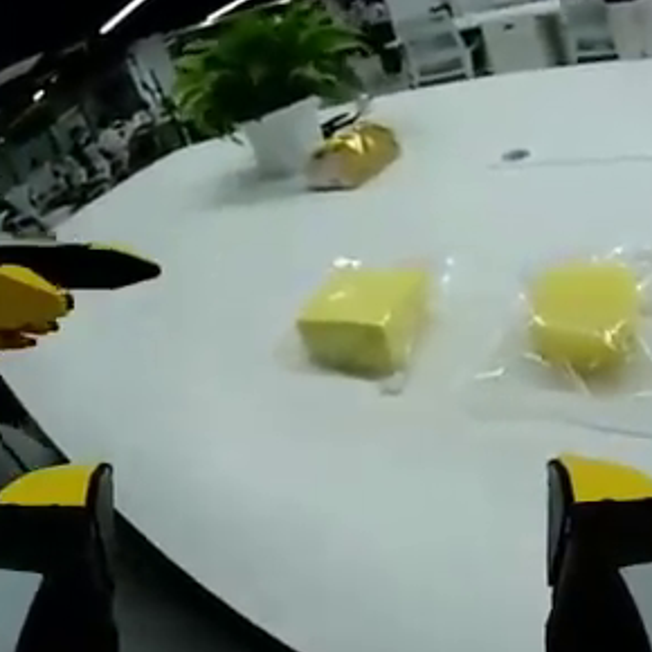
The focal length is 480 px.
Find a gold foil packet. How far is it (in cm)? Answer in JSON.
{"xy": [363, 149], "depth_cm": 71.5}
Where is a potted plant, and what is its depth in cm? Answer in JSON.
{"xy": [259, 77], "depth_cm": 75.7}
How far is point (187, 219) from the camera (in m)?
0.930
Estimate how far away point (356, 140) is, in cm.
71.7
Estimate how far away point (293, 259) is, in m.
0.570
